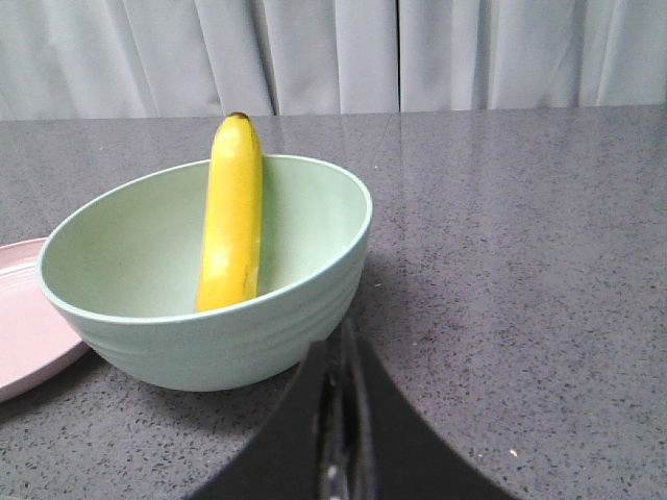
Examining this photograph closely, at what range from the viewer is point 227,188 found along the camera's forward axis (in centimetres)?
35.8

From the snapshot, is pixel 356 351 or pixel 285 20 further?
pixel 285 20

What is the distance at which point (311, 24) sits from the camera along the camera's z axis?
29.26 inches

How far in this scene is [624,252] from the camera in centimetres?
41.0

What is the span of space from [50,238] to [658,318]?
39.3 centimetres

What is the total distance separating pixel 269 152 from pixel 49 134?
410 mm

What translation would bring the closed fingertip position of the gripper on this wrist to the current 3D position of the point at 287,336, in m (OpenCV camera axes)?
(-0.025, 0.019, 0.149)

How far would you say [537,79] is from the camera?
0.71m

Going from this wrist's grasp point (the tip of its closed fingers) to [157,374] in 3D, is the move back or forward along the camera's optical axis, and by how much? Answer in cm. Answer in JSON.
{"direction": "forward", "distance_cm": 15.3}

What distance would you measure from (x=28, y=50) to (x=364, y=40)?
1.842ft

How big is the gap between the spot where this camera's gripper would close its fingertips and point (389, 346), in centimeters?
23.5

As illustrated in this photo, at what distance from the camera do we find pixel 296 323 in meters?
0.26

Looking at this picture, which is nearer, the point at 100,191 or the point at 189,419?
the point at 189,419

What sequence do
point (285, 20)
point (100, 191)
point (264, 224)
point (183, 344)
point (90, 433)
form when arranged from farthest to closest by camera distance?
point (285, 20), point (100, 191), point (264, 224), point (90, 433), point (183, 344)

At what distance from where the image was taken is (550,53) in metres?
0.69

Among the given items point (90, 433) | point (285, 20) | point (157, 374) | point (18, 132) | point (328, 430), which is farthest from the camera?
point (18, 132)

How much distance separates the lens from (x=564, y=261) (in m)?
0.41

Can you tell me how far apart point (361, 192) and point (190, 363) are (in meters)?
0.15

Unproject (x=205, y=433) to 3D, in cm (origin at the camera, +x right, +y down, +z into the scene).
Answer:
(-7.2, 11.3, 29.8)

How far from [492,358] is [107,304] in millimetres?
252

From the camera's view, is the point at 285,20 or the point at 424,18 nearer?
the point at 424,18

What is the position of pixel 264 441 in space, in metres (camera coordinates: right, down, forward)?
(-0.010, 0.030, 0.075)

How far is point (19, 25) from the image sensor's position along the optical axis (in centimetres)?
83.4

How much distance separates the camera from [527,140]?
0.63m

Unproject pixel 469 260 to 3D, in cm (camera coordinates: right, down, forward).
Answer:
(11.4, 1.9, 42.2)

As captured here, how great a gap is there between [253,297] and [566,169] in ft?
1.26

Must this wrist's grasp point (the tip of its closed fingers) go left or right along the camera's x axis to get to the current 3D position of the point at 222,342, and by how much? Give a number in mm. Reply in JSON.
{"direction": "left", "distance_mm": 55}
